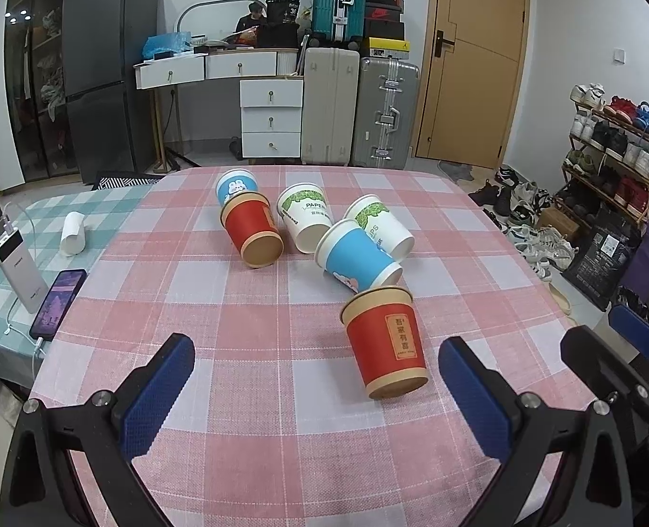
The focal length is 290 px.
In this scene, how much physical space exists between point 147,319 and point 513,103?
2892mm

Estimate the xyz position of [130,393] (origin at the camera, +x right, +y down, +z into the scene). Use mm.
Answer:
(-58, 40, 67)

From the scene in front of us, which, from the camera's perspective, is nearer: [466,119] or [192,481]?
[192,481]

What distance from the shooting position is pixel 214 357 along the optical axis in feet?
0.871

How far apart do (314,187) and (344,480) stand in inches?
14.42

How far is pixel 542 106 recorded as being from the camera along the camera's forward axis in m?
1.684

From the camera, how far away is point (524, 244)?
1048 mm

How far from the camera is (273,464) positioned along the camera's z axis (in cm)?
19.2

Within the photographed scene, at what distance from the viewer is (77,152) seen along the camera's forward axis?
4.414 ft

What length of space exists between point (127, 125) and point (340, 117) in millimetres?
1296

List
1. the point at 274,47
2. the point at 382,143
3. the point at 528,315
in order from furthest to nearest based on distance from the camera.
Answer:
the point at 382,143 → the point at 274,47 → the point at 528,315

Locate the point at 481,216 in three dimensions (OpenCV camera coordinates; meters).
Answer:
(0.320, -0.093, 0.530)

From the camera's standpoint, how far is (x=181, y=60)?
1.157 meters

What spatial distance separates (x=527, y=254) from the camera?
0.999 meters

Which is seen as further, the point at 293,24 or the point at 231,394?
the point at 293,24

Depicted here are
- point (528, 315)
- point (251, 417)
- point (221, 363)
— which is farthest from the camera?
point (528, 315)

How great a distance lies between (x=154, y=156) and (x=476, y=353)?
2117 mm

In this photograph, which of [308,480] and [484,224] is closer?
[308,480]

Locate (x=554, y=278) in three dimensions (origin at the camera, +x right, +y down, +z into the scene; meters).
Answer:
(1.123, 0.086, 1.108)

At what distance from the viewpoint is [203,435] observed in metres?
0.202

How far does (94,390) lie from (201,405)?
12.4cm

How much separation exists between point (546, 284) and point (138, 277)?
143.9 cm

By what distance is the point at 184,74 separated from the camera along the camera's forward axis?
1.213 meters
